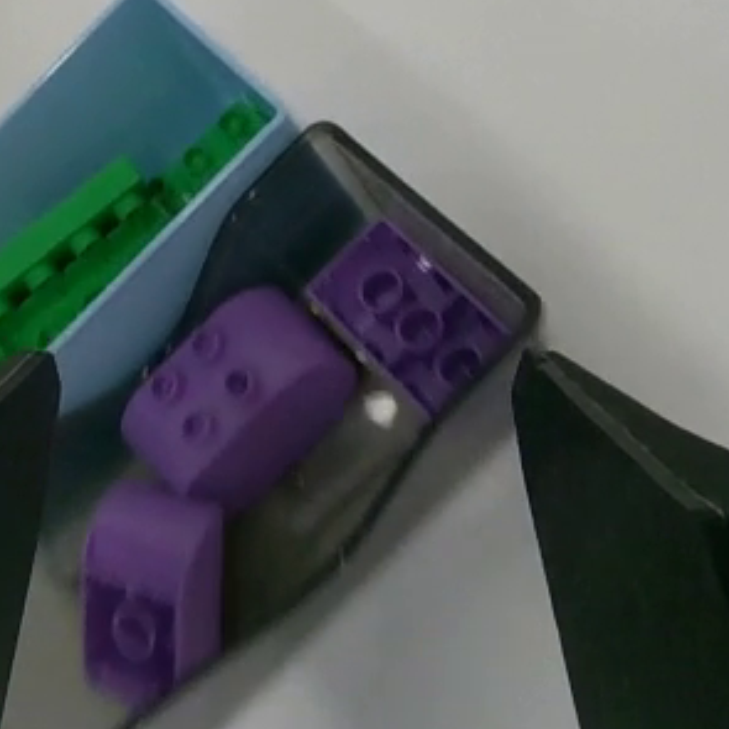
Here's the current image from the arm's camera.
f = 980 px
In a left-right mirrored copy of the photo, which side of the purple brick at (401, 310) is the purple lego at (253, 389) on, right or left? right
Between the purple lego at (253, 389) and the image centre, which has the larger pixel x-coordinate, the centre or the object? the centre
